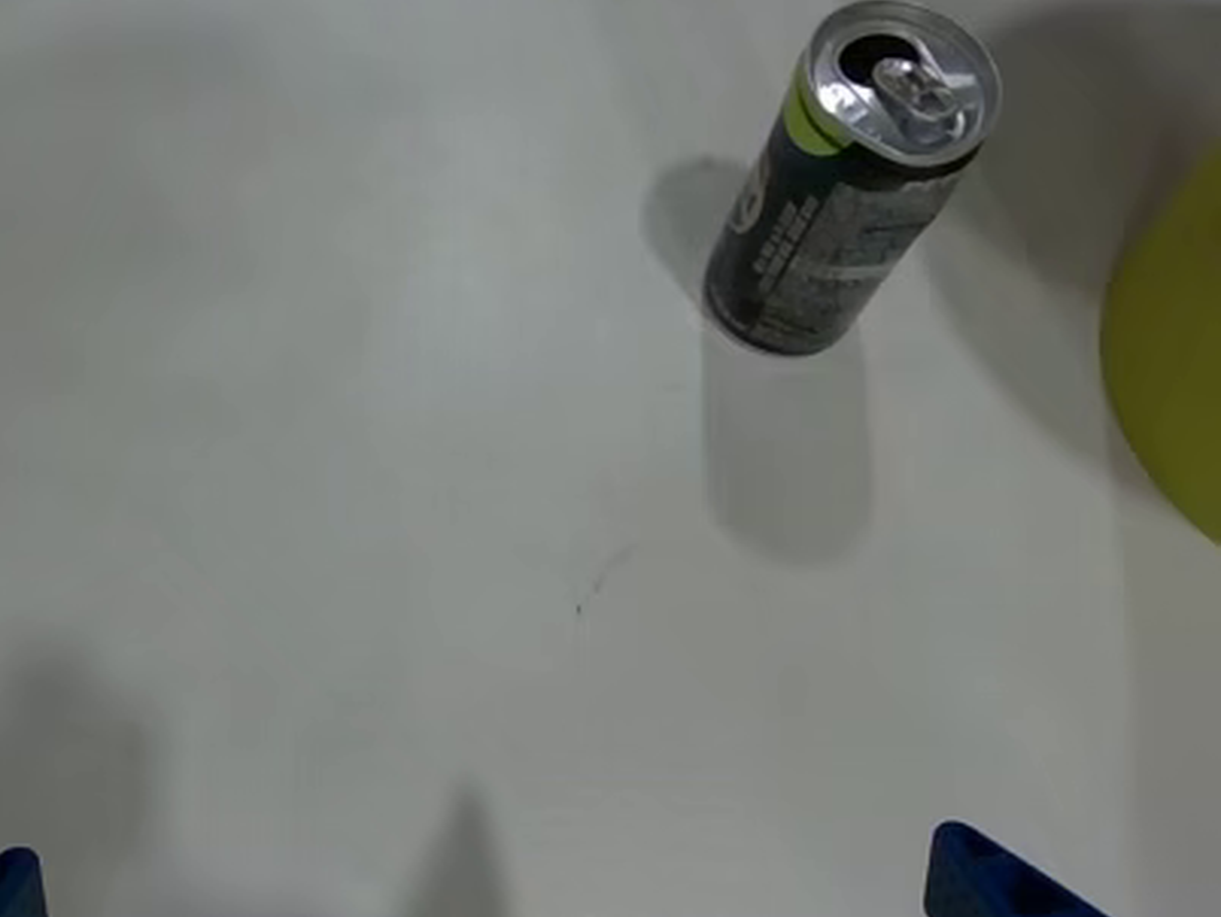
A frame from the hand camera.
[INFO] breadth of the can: 0.049 m
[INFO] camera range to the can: 0.297 m
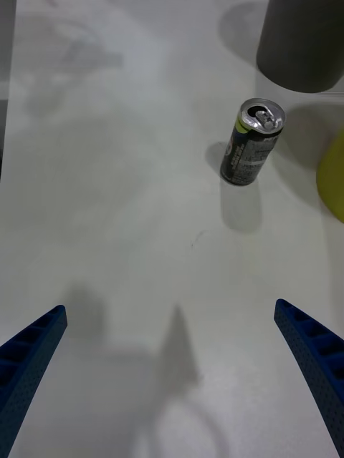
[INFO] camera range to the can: 0.296 m
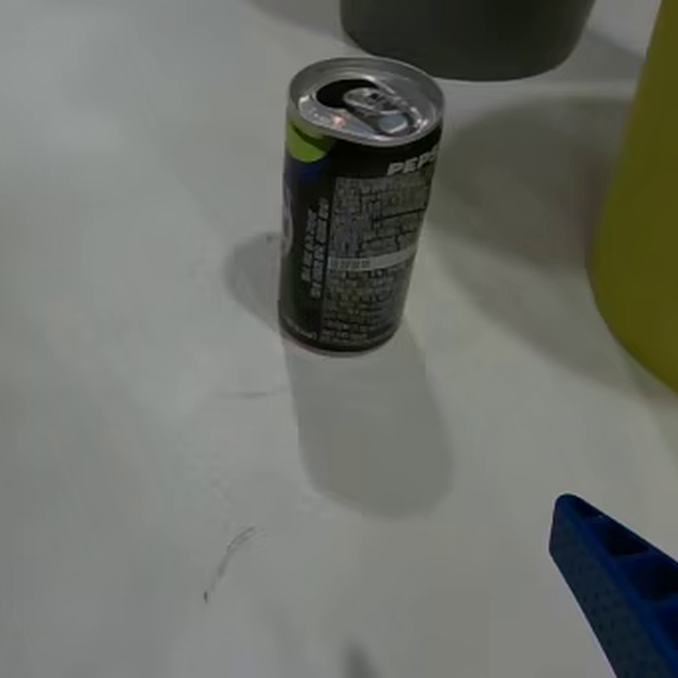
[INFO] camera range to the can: 0.243 m
